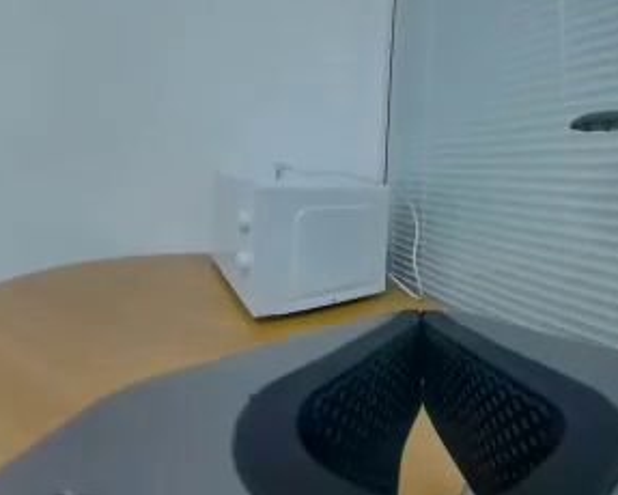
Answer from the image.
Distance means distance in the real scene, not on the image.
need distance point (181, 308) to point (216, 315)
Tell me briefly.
Straight line: 7.8 centimetres.
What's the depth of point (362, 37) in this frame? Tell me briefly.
It's roughly 86.2 centimetres from the lens.
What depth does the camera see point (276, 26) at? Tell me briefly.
Around 84.9 centimetres.
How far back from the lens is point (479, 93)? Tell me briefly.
50.2 centimetres, roughly.
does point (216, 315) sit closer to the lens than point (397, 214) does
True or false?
True.
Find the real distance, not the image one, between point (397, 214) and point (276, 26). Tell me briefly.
They're about 66.3 centimetres apart.
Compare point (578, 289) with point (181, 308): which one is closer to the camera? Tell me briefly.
Point (578, 289) is closer to the camera.
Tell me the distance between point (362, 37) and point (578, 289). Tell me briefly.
roughly 91.2 centimetres
